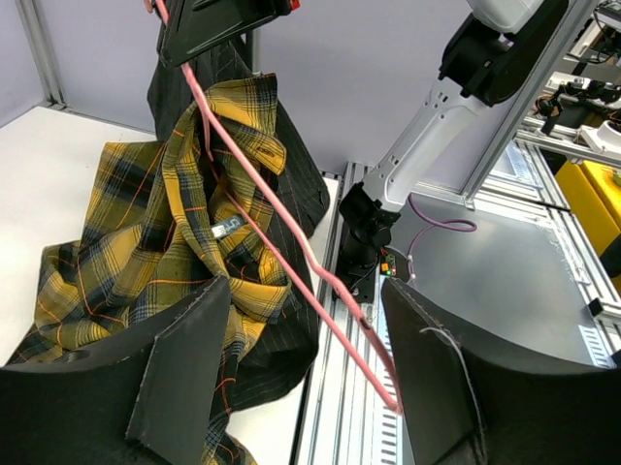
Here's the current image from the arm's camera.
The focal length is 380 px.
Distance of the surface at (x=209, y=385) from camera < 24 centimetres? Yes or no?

yes

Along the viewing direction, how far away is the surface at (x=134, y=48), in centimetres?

roughly 81.7 centimetres

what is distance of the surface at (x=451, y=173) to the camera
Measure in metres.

roughly 0.894 metres

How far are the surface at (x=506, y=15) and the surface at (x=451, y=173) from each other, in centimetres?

roughly 52.8 centimetres

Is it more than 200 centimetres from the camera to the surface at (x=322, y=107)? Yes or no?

no

